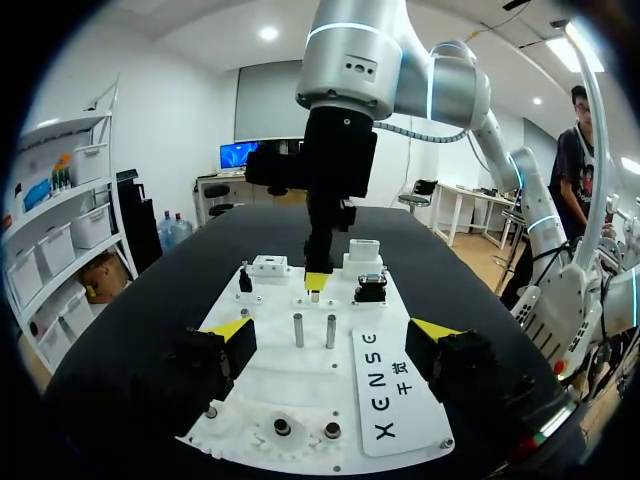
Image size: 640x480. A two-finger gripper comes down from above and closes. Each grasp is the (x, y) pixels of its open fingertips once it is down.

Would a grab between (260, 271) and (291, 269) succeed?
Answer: No

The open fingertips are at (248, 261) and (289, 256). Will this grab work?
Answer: No

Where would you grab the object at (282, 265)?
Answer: [[246, 268], [298, 272]]

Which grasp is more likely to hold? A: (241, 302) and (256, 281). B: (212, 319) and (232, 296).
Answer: A

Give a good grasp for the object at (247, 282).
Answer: [[224, 296], [268, 285]]

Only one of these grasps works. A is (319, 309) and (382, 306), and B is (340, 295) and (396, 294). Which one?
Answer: B

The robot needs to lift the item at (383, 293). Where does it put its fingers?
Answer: [[354, 283], [384, 311]]

